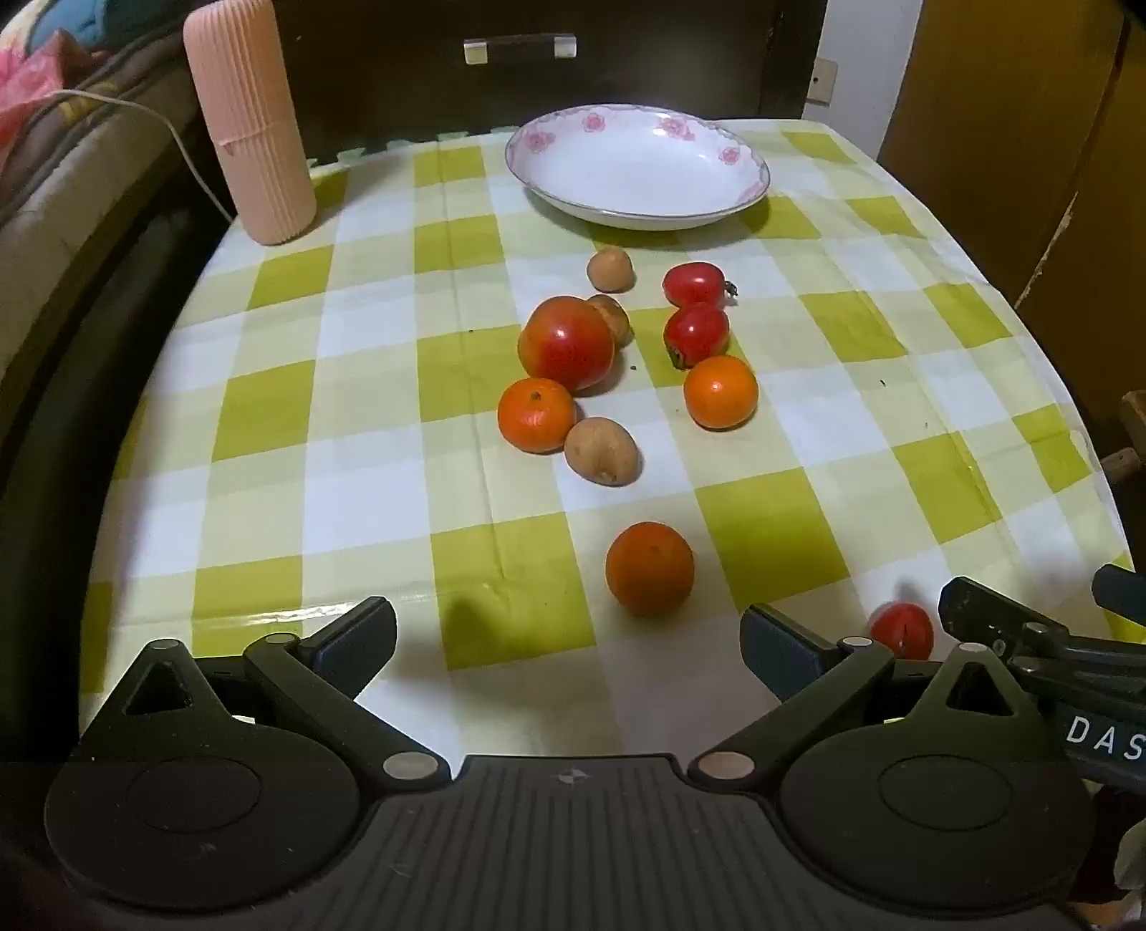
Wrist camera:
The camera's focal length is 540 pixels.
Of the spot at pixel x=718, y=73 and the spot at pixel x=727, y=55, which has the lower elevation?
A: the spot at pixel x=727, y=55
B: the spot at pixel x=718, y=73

B

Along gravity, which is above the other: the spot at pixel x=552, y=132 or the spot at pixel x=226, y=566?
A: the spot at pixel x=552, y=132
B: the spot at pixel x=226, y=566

A

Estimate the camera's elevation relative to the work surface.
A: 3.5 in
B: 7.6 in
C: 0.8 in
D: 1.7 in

B

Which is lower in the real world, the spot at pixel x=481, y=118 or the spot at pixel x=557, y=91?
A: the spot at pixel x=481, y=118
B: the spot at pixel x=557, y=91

A

